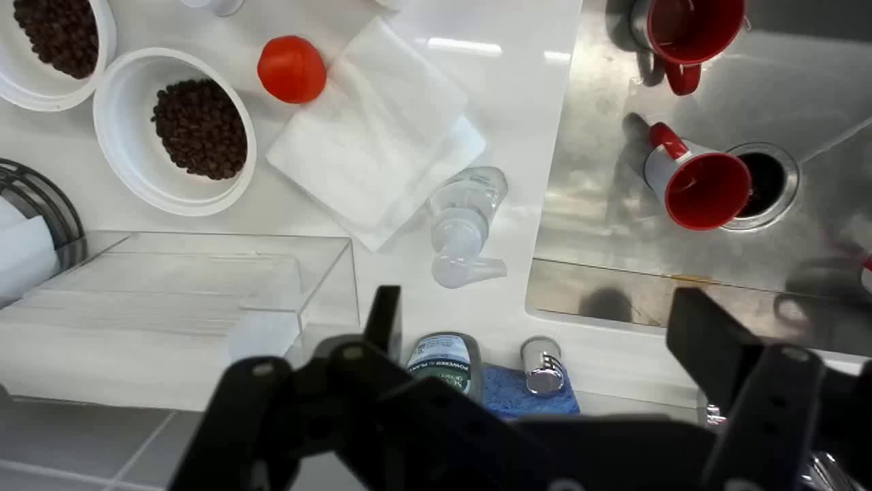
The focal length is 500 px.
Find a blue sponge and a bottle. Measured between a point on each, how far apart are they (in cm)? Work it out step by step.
Blue sponge: pixel (509, 401), depth: about 53.5 cm
Bottle: pixel (446, 355), depth: about 53.1 cm
Gap across the image: about 8.4 cm
Depth gap = 53.5 - 53.1 = 0.4 cm
Straight-line distance = sqrt(gap across the image^2 + depth gap^2) = sqrt(8.4^2 + 0.4^2) = 8.4 cm
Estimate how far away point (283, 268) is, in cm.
54.0
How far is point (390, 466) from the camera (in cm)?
9.8
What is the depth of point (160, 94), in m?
0.495
